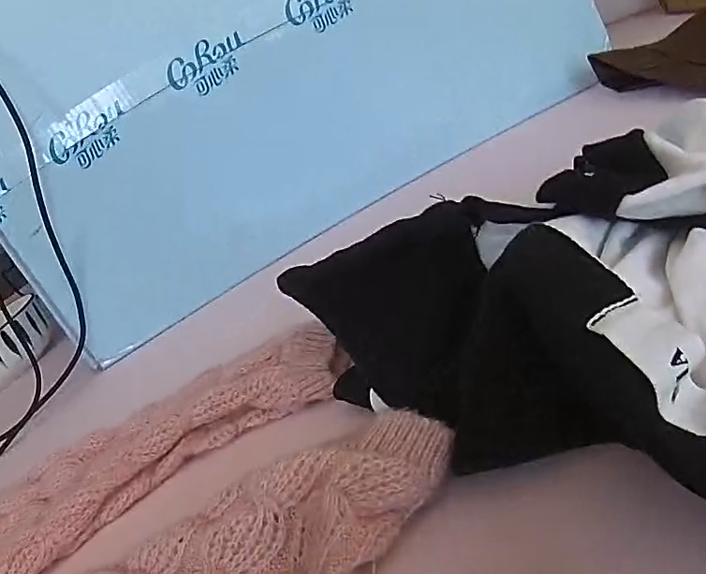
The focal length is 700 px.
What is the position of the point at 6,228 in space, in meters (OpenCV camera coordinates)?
(-0.219, -0.046, 0.412)

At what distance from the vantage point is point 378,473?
18.4cm

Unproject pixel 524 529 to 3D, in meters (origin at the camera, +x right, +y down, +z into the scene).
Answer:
(0.046, 0.061, 0.171)

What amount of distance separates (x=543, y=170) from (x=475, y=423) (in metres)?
0.26

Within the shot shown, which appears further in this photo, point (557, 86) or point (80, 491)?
point (557, 86)

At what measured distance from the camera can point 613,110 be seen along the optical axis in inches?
17.80

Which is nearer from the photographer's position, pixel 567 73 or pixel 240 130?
pixel 240 130

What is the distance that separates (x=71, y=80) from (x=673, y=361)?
15.23 inches

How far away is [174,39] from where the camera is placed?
421 millimetres

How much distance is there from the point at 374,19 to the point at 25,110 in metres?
0.23

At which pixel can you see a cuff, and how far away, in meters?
[403, 436], 0.194 meters

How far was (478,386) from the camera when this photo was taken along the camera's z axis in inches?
7.24

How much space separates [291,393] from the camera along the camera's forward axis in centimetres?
28.4

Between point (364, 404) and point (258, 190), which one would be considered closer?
point (364, 404)

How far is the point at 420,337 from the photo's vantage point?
244 mm

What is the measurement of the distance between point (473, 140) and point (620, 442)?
0.36 metres

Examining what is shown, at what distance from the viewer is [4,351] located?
1.788ft

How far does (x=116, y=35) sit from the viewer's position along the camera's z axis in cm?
40.8
